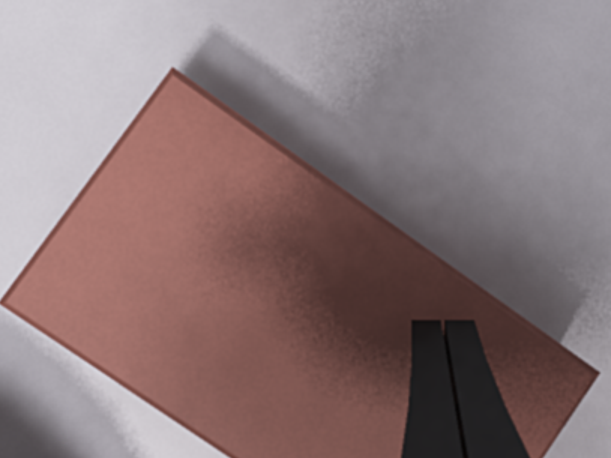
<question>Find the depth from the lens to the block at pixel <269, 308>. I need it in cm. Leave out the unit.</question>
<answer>14.8</answer>
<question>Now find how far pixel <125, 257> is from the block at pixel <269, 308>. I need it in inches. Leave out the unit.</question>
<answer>1.1</answer>
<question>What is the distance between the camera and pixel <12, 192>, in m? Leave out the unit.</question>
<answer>0.175</answer>
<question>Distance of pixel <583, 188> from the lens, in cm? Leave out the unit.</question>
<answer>17.7</answer>
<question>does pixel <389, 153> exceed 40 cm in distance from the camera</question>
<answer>Nope</answer>
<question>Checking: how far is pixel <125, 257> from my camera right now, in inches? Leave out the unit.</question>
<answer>5.8</answer>
